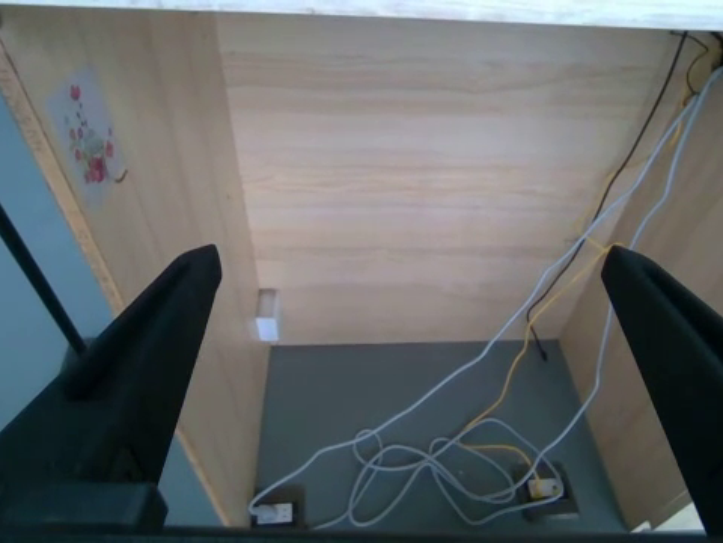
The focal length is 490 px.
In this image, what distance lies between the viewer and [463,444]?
3.589 feet

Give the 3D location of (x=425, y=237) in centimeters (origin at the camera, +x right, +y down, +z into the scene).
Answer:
(12.5, -6.1, 102.3)

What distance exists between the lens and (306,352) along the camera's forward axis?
4.027 feet

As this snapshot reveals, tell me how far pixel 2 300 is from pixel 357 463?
1019 millimetres

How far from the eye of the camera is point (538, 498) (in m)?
1.036

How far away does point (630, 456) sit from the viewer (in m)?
1.007

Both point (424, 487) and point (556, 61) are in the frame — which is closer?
point (556, 61)

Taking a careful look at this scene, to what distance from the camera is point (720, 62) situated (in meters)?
0.775

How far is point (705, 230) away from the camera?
807mm

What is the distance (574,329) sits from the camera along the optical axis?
3.934 feet

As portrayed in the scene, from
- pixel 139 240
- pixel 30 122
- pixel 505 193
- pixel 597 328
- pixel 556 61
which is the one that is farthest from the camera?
pixel 597 328

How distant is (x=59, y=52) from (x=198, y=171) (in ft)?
0.998

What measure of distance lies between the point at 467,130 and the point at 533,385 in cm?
63.9

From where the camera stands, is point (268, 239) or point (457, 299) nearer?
point (268, 239)

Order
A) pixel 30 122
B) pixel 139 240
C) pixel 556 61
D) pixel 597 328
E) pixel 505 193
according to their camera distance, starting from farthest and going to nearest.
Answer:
pixel 597 328 > pixel 505 193 > pixel 556 61 > pixel 139 240 > pixel 30 122

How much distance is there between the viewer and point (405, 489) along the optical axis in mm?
1031

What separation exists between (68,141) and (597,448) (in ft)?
3.753

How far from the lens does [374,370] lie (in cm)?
120.0

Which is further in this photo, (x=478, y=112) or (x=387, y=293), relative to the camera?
(x=387, y=293)

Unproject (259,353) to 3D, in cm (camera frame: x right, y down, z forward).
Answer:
(-21.6, 17.9, 109.6)

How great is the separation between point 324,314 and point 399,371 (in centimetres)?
22.3

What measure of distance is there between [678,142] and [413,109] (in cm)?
44.9

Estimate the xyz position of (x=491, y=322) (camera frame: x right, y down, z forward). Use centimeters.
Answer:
(30.9, 12.7, 122.5)
